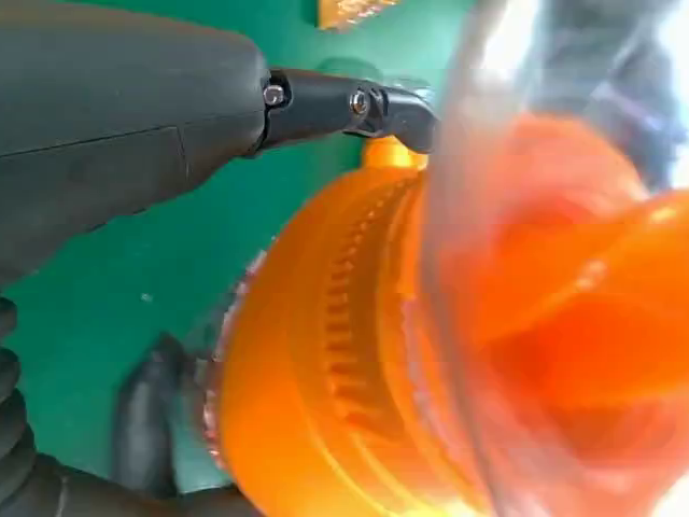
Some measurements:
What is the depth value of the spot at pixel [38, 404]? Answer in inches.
About 11.5 in
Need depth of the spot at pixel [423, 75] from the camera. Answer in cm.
About 59.9 cm
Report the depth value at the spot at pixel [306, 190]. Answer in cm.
About 47.7 cm
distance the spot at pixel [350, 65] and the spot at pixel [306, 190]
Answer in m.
About 0.130 m
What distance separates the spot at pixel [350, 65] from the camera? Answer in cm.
About 45.6 cm
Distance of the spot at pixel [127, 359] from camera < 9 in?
No
